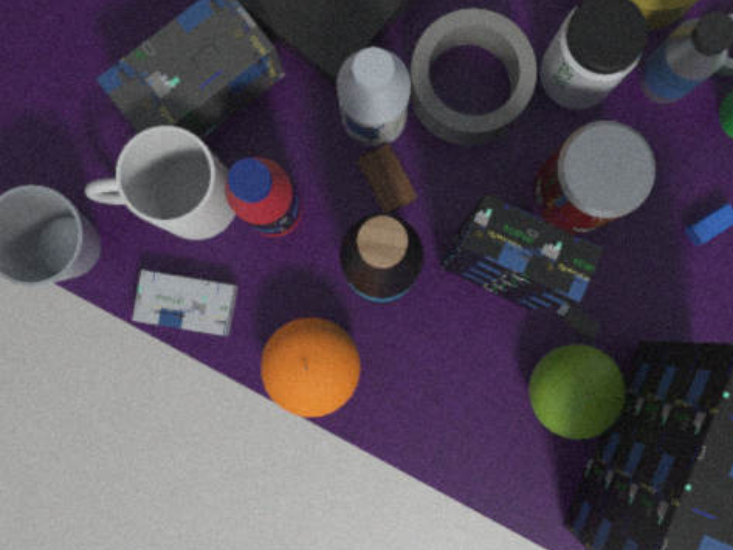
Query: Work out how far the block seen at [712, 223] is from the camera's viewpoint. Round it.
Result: The block seen at [712, 223] sits about 71 cm away.
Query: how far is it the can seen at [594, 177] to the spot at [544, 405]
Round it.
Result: roughly 18 cm
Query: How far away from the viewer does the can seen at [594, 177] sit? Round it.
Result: Looks like 63 cm.
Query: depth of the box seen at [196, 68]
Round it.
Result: Depth: 67 cm.
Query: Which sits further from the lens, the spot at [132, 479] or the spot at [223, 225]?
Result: That would be the spot at [132, 479].
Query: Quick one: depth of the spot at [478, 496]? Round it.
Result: I'd say 72 cm.
